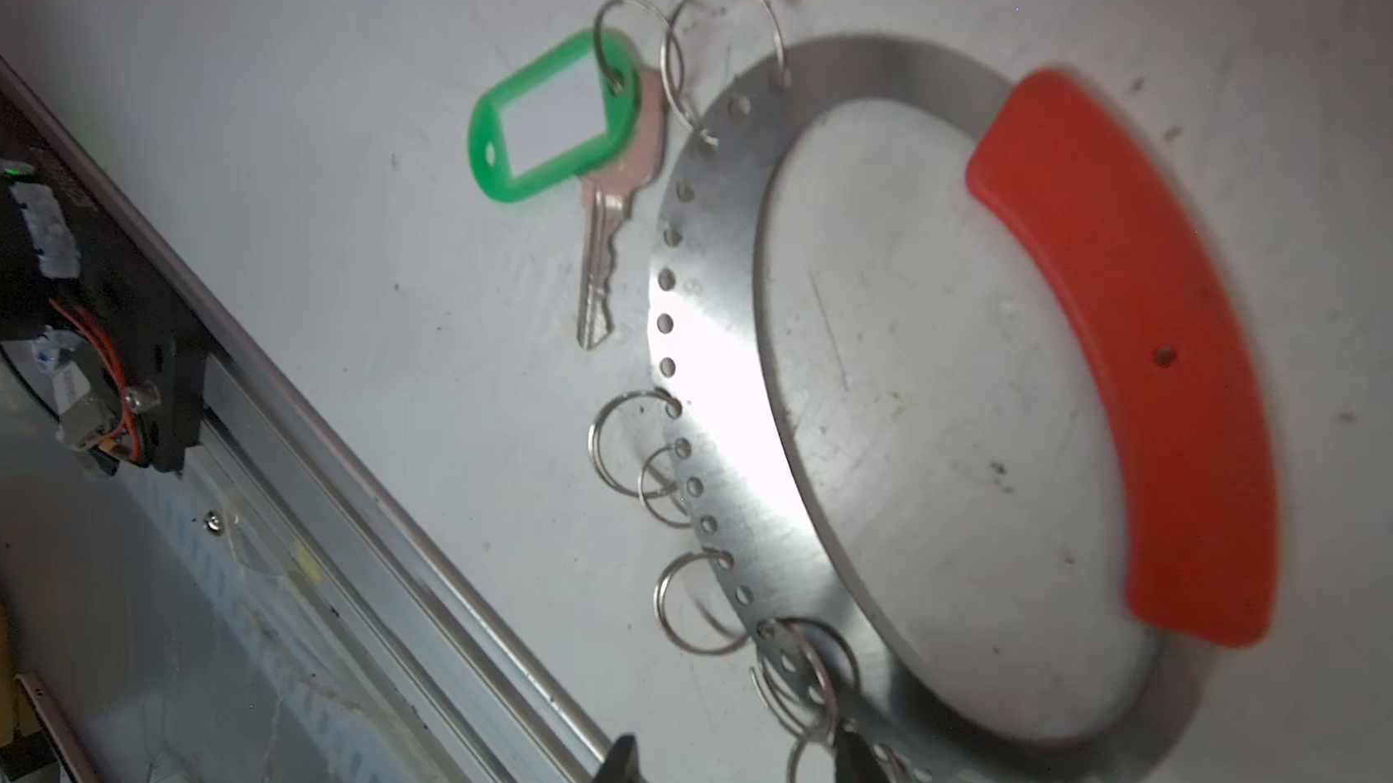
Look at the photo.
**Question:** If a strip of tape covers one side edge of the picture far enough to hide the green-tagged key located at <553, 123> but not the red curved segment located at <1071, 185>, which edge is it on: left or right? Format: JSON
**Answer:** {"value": "left"}

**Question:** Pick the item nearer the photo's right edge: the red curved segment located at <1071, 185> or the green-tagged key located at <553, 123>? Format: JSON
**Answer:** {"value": "the red curved segment"}

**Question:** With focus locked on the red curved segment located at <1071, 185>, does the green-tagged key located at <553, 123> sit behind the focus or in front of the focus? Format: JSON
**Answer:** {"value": "behind the focus"}

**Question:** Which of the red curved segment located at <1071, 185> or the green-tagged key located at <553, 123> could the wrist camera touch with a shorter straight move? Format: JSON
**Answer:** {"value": "the red curved segment"}

